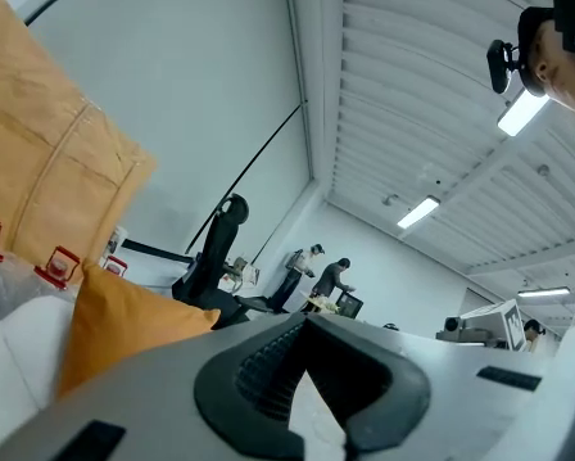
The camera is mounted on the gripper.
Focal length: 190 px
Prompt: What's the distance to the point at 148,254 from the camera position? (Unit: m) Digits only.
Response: 1.36

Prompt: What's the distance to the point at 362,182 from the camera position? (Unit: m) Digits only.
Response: 3.34

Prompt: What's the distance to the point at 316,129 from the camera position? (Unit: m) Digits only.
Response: 2.37

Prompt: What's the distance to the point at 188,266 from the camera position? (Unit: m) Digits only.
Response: 1.73

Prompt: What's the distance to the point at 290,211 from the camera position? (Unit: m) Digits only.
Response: 3.53

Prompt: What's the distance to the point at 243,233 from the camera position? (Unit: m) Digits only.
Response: 2.48

